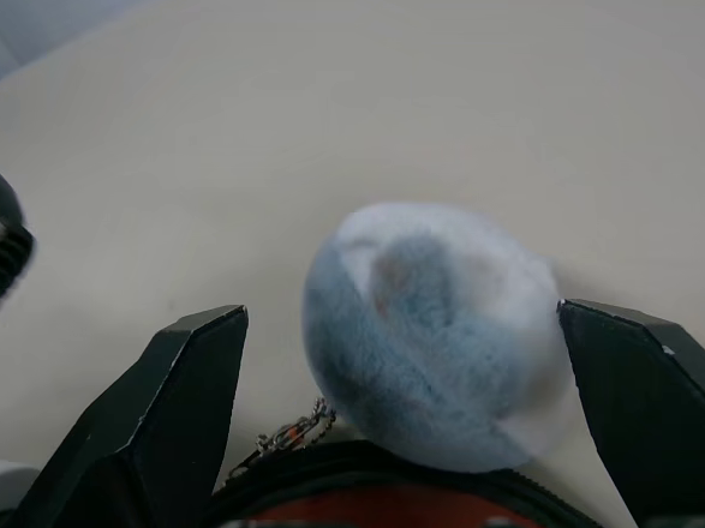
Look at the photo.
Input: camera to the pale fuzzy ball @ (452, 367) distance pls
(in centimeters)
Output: 9.7 centimeters.
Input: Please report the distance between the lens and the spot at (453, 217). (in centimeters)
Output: 9.9 centimeters.
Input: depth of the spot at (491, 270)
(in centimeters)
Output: 10.1 centimeters.
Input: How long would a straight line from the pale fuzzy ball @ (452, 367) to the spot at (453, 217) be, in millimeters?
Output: 31 millimeters.
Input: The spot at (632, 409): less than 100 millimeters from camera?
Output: Yep.
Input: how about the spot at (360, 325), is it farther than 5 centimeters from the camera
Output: Yep.
